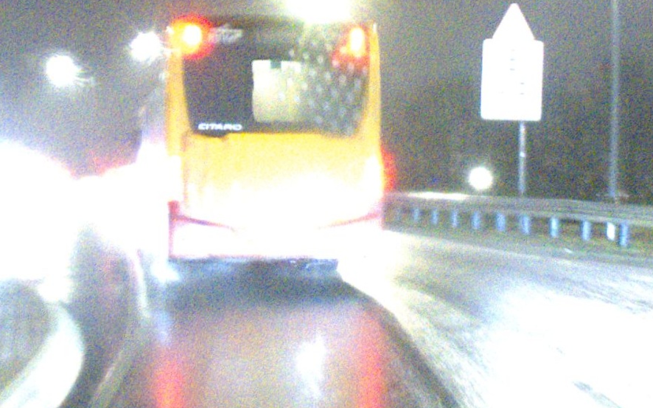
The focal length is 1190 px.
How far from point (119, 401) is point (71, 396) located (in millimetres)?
353

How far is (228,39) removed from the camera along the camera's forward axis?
13281mm

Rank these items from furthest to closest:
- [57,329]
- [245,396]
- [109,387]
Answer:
[245,396] > [57,329] > [109,387]

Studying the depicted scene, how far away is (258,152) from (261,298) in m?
1.55

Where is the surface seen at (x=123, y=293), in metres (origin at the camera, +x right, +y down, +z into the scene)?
(-2.39, 1.00, 14.43)

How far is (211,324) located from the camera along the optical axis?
1308cm

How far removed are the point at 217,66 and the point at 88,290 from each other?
10.5 ft

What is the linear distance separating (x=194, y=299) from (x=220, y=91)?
224 centimetres

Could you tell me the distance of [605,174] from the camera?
82.2 feet

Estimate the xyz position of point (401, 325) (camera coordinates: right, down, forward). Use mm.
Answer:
(715, 1097, 11323)

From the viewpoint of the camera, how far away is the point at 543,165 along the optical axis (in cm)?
2545

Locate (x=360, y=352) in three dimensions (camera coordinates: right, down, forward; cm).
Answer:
(39, 160, 1356)

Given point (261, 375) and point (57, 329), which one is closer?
point (57, 329)

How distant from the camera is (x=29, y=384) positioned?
25.3 feet

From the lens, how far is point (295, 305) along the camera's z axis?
1323cm

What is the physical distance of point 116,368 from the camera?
914 centimetres

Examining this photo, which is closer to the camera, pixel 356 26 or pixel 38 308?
pixel 38 308

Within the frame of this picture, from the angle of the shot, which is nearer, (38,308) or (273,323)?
(38,308)

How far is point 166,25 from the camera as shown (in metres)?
13.1

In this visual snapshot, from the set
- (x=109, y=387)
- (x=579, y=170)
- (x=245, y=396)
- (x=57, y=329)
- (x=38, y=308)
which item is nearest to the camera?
(x=109, y=387)

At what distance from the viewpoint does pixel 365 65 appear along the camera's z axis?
44.4ft

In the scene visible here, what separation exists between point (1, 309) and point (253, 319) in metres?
2.93

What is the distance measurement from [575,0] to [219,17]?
1361cm
